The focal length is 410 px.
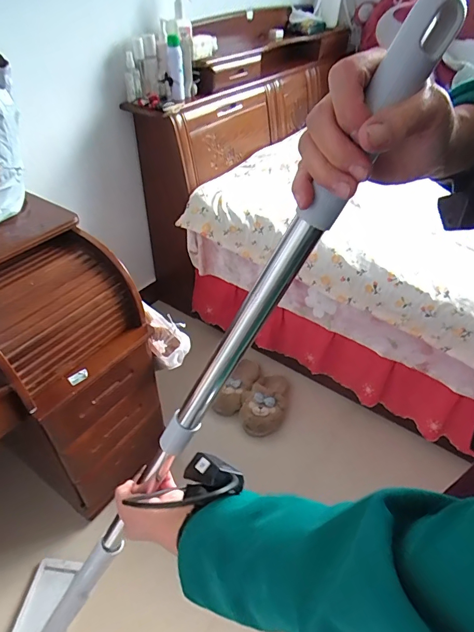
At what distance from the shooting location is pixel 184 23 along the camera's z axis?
1269mm

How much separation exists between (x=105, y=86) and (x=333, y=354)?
106.7 cm

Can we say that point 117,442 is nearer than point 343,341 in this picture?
Yes

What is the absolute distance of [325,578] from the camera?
242mm

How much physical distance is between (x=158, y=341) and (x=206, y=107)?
0.83 metres

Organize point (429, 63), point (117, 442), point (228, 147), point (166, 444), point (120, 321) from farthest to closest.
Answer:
point (228, 147)
point (117, 442)
point (120, 321)
point (166, 444)
point (429, 63)

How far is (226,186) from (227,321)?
18.89 inches

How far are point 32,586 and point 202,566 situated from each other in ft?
3.04

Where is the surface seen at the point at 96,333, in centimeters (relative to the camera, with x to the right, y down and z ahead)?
(-30.5, 3.8, 88.1)

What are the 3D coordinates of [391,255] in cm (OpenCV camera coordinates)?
(48.1, -18.9, 126.5)

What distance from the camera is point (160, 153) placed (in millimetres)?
1324

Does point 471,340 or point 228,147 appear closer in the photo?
point 471,340

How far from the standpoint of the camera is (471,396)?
109.9cm

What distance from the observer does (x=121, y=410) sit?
100.9 centimetres

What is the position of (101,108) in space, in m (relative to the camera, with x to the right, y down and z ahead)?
(-0.423, -0.649, 1.275)

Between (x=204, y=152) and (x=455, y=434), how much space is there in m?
1.19

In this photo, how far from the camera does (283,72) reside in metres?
1.67

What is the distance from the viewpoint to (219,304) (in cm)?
149.0

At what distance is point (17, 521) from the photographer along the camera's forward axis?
113.3 centimetres

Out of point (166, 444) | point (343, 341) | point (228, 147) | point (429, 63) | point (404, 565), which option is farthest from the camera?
point (228, 147)

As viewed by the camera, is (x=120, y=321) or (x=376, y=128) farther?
(x=120, y=321)

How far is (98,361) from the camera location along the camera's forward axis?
88.1 centimetres

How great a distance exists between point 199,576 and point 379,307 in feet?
2.98
